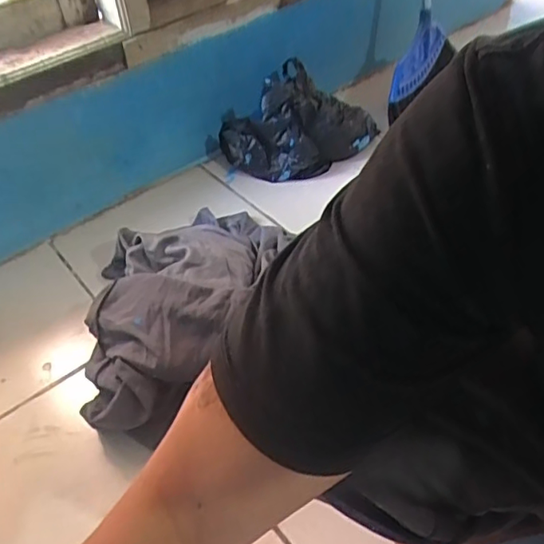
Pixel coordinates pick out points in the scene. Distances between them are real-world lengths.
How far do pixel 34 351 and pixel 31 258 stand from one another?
0.186 meters

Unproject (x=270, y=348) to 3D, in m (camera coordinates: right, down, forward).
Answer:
(-0.001, 0.036, 0.265)

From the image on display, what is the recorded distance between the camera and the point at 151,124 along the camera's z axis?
106.8 centimetres

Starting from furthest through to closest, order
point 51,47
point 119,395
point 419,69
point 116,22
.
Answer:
1. point 419,69
2. point 116,22
3. point 51,47
4. point 119,395

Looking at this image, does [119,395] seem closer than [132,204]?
Yes

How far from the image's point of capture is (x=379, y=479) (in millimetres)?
298

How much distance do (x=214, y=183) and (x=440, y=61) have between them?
1.799 feet

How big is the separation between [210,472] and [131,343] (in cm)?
40.4

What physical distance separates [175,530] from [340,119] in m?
0.858

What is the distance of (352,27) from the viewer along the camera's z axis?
1134mm

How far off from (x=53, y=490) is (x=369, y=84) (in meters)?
1.025

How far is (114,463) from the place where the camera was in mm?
653

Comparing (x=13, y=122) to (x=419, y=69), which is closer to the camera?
(x=13, y=122)

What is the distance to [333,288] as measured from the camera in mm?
253

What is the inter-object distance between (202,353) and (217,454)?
0.387m

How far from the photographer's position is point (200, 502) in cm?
26.9

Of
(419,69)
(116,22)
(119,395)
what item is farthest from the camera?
(419,69)

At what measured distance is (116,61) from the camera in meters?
0.882

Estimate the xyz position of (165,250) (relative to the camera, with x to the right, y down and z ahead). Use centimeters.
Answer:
(-14.9, -3.0, 78.2)

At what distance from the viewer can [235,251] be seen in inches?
30.92

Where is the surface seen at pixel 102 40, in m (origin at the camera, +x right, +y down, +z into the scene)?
(-0.260, -0.355, 0.854)

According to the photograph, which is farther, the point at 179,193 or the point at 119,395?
the point at 179,193

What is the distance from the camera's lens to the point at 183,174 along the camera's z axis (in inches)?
41.52
